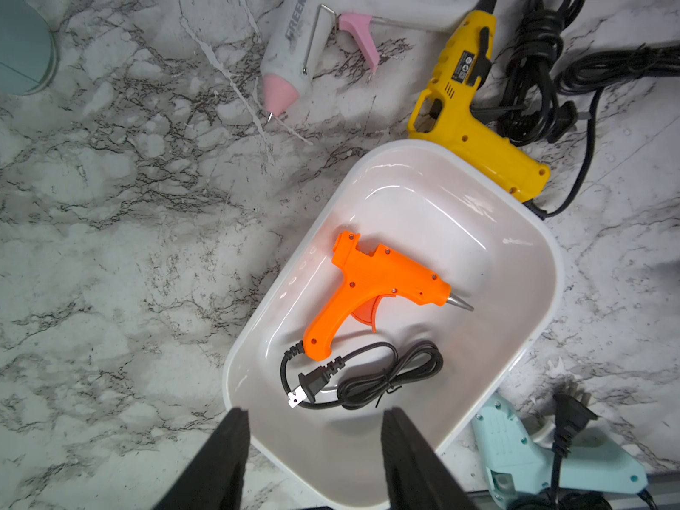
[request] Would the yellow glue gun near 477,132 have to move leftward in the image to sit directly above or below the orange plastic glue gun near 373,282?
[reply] yes
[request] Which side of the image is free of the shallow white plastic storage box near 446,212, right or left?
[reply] left
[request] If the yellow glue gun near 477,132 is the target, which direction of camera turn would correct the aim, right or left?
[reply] right
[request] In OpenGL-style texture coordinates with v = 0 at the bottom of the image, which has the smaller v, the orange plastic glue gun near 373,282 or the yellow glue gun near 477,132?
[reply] the orange plastic glue gun
